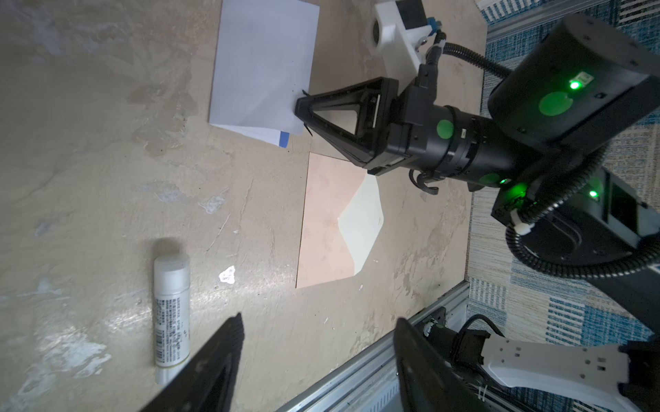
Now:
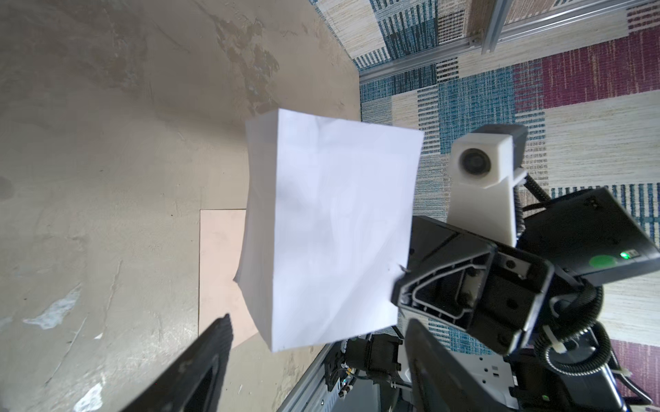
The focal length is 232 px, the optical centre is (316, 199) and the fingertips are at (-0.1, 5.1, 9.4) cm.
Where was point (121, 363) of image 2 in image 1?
[247, 258]
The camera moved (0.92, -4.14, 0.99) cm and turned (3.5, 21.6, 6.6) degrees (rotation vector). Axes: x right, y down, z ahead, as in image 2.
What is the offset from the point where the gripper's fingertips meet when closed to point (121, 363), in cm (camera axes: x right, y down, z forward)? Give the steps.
Same point in image 1: (247, 258)
Lens distortion: small, but non-square pixels can throw off triangulation
Depth by eye ≈ 19.0 cm
Right of the camera ≈ -16.0 cm
Down from the camera ≈ 12.7 cm
Offset = (right, down, depth) - fingertips = (-16.0, 12.7, 19.0) - (-0.1, 5.1, 9.4) = (-15.9, 7.6, 9.6) cm
If I closed now, would that point be between the fingertips? no
